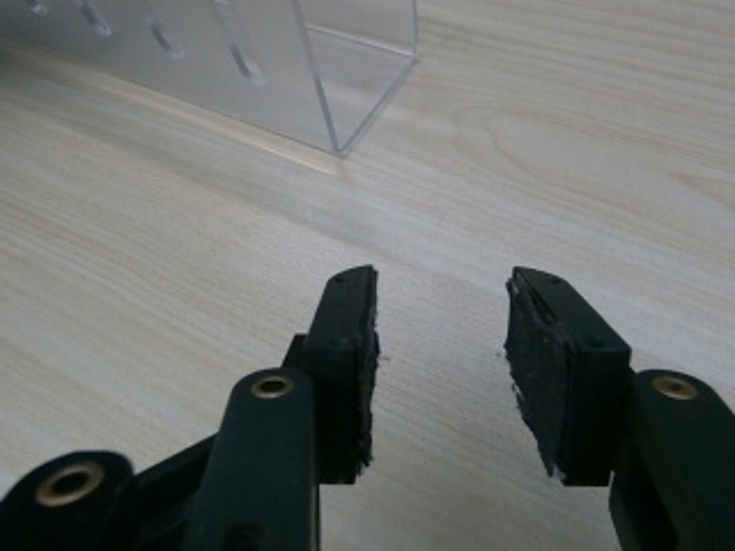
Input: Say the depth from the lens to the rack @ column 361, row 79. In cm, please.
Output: 21 cm
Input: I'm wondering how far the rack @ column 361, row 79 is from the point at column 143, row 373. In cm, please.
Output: 14 cm
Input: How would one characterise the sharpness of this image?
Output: Somewhat soft, with limited fine detail.
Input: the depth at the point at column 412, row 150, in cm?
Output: 19 cm
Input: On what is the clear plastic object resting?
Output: The clear plastic object is resting on a surface with a light wood-grain pattern.
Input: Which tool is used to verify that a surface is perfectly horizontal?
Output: A spirit level.
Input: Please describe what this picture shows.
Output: The picture shows two black gripper fingers held open in the foreground, with part of a transparent slotted object on a pale surface behind them.
